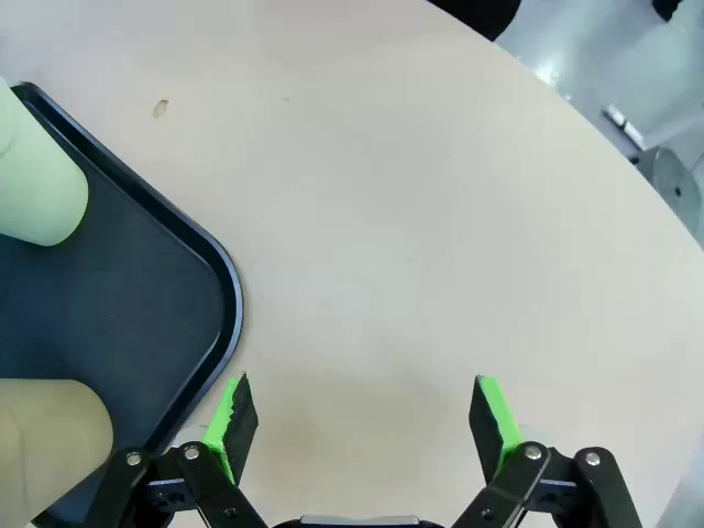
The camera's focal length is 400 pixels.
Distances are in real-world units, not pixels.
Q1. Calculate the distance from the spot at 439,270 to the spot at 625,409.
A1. 20.8 centimeters.

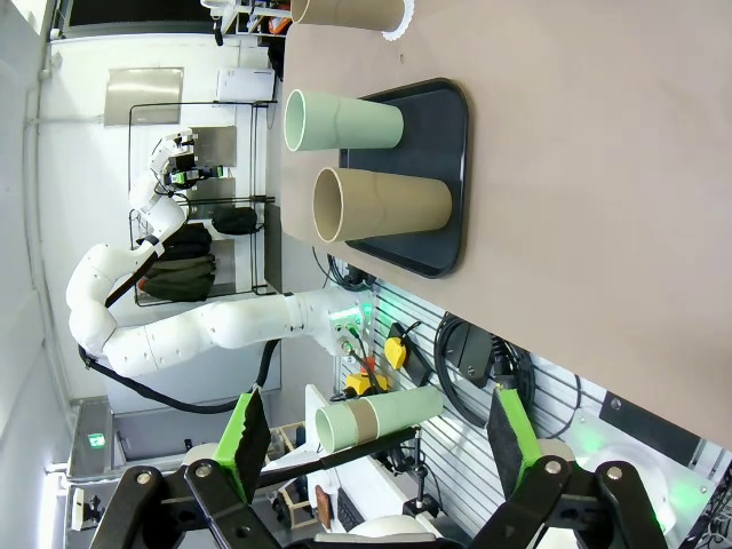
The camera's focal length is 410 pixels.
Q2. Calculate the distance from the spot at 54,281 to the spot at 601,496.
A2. 489.6 centimeters.

